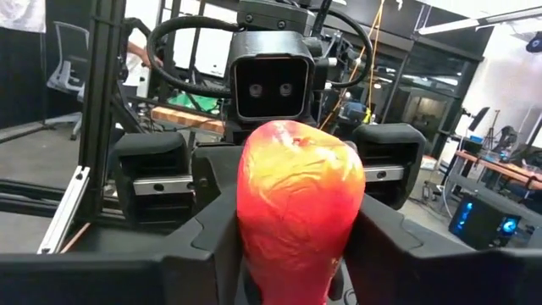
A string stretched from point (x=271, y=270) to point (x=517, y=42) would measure 18.7 feet.
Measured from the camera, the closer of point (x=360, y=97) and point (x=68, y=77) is point (x=68, y=77).
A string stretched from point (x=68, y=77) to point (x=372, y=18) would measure 13.3 feet.
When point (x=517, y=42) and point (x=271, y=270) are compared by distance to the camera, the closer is point (x=271, y=270).
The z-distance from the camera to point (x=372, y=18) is 13.6 feet.
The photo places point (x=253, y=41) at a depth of 0.5 feet.
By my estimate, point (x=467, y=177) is 11.4 feet from the camera.
